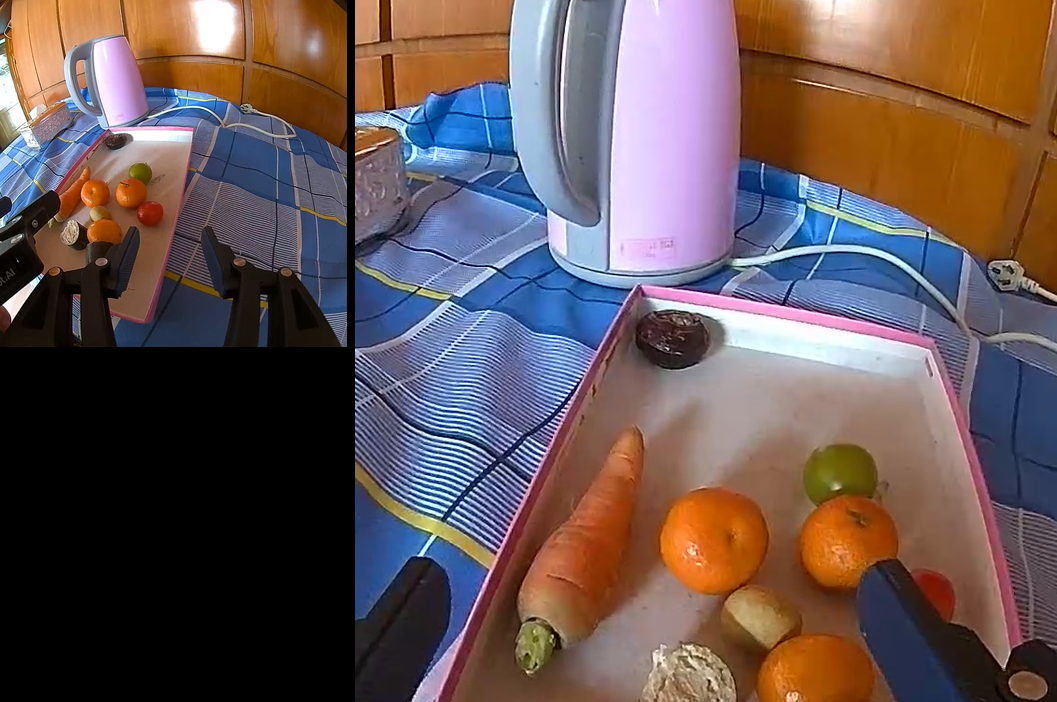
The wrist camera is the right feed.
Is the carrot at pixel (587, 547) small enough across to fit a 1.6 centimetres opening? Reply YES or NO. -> NO
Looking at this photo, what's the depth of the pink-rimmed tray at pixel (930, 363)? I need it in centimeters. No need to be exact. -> about 31 centimetres
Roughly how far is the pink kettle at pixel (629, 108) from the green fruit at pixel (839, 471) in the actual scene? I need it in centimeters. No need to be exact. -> about 24 centimetres
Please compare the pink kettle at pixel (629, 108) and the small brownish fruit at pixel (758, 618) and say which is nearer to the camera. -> the small brownish fruit
